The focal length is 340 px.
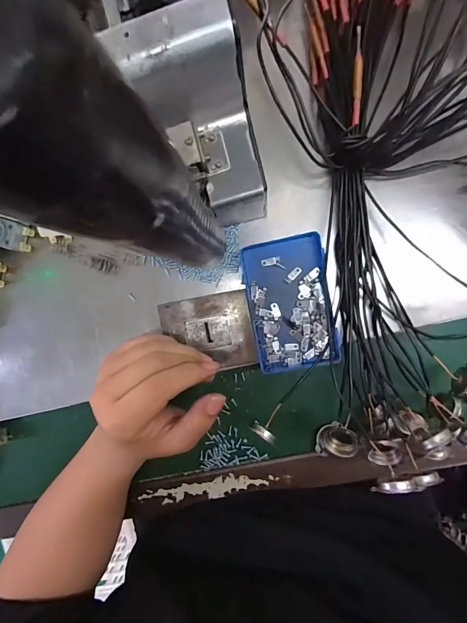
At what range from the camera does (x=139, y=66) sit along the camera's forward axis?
0.174m

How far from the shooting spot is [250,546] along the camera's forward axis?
0.982 ft

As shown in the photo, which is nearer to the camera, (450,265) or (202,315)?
(202,315)

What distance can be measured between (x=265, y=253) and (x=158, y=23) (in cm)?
17.6

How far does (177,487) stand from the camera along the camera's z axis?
1.158 feet

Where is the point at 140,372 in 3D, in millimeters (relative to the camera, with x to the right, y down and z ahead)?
(-65, 43, 235)

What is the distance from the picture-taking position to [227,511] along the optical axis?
333mm

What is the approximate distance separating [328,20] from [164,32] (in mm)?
176

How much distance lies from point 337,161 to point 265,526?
330 millimetres

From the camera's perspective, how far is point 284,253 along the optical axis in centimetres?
30.5

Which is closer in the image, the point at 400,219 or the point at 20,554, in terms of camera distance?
the point at 20,554

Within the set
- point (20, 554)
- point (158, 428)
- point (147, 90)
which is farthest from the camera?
point (20, 554)

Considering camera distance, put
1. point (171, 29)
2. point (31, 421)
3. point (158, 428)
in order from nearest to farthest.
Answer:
point (171, 29) → point (158, 428) → point (31, 421)

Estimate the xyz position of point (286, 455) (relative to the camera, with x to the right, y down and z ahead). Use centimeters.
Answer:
(5.4, 14.8, 34.4)

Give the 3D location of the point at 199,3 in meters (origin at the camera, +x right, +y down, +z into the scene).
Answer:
(-0.016, -0.146, 0.167)

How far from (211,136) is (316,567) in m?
0.337

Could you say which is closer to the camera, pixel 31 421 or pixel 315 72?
pixel 315 72

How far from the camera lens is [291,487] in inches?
13.29

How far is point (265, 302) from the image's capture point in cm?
30.8

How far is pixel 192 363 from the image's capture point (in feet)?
0.785

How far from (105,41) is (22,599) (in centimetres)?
42.8

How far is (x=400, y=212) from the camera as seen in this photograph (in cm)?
39.6

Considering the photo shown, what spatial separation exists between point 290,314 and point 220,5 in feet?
0.698
